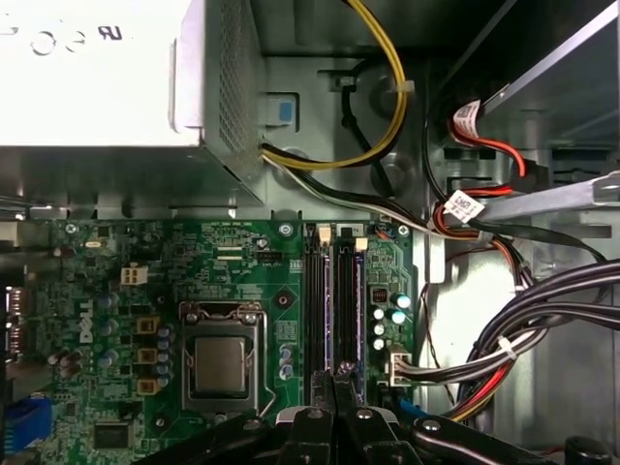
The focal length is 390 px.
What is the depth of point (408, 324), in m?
0.23
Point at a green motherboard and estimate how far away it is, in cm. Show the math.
Position in the image: (175, 326)
Edges: (26, 342), (413, 342)
Apparent span = 413 − 26 = 387 px
Real span ≈ 23.7 cm
Distance = focal length × real span ÷ apparent span = 390 × 23.7 ÷ 387 = 23.9 cm
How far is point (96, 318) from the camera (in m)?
0.23
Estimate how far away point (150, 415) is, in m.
0.23
